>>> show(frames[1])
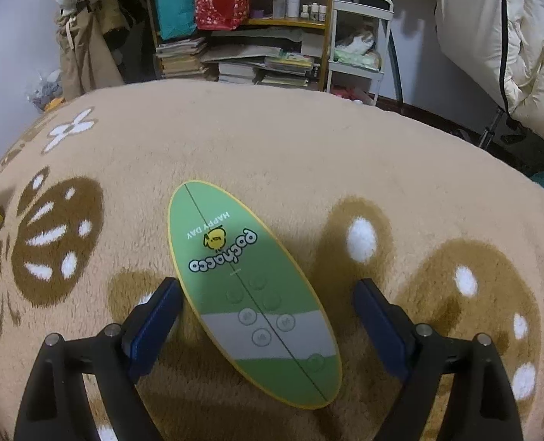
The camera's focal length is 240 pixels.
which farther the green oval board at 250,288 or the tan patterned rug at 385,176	tan patterned rug
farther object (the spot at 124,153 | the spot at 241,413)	spot at 124,153
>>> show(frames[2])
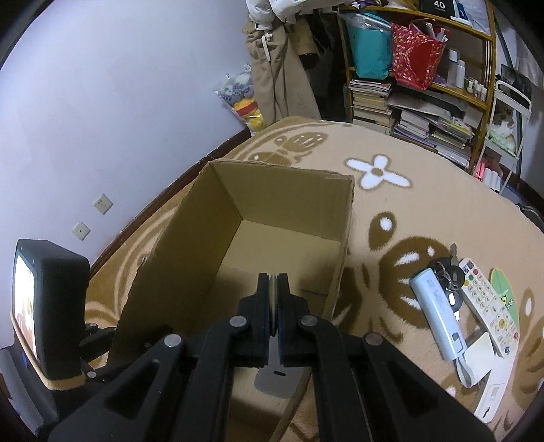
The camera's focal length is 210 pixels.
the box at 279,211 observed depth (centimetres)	23.8
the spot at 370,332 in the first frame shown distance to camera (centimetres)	8.9
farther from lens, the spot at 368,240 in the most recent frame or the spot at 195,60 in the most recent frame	spot at 195,60 in the most recent frame
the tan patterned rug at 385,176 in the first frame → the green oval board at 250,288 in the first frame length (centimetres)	12.9
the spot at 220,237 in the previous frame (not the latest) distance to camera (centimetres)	12.5
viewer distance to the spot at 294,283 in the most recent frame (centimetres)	23.0
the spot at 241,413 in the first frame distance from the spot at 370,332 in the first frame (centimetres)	6.9
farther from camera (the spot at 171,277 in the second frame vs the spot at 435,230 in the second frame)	spot at 435,230 in the second frame
